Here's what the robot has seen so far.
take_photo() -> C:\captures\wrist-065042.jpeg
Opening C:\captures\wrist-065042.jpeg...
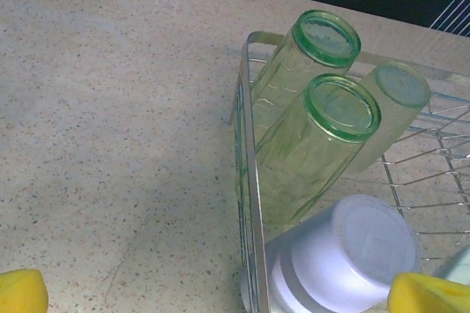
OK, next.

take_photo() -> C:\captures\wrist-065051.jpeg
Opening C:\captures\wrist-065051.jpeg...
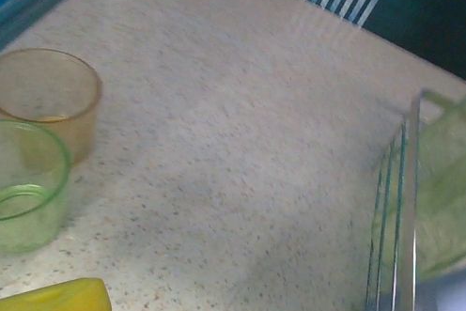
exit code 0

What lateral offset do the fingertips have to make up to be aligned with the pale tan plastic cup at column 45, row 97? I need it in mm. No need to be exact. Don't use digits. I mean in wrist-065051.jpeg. left: two hundred eleven millimetres
